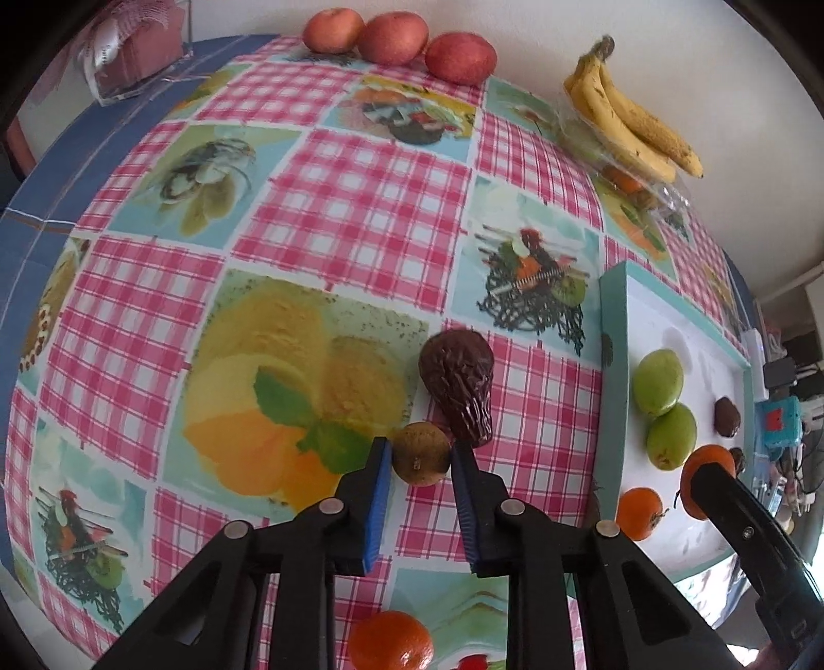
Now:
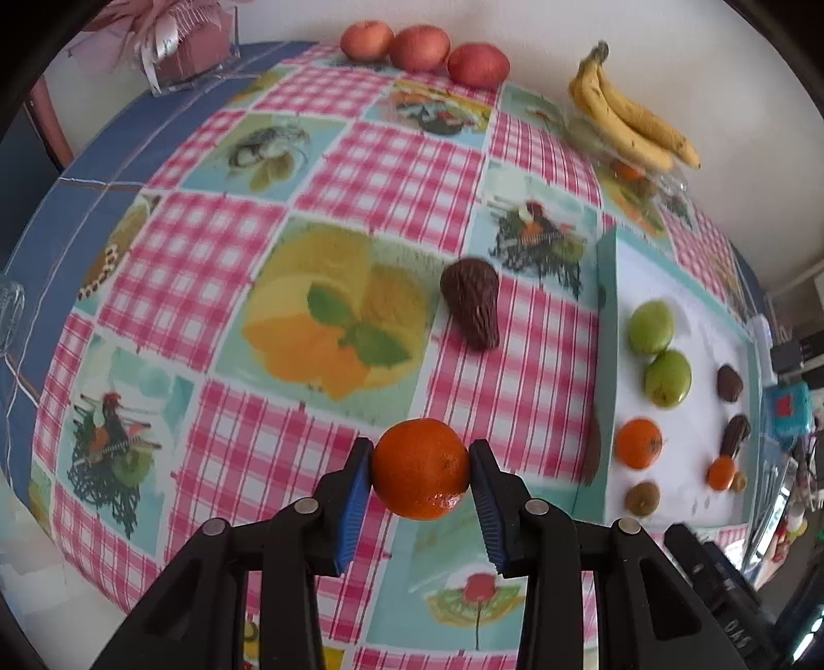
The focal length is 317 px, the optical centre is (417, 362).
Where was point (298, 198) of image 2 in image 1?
[238, 242]
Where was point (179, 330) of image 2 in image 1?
[118, 426]
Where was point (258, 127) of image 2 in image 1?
[198, 142]
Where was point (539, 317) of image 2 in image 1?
[537, 384]
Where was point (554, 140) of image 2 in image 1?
[548, 147]
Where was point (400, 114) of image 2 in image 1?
[367, 117]
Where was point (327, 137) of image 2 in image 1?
[276, 152]
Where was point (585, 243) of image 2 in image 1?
[587, 279]
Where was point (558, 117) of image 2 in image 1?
[550, 118]
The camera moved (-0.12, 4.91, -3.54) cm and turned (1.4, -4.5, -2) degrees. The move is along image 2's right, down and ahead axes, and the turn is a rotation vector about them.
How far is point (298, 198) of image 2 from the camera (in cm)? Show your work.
Same point in image 1: (238, 242)
Lens distortion: too large to triangulate
Depth ≈ 18.7 cm
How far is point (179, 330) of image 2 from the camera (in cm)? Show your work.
Same point in image 1: (118, 426)
Lens distortion: too large to triangulate
Depth ≈ 15.0 cm
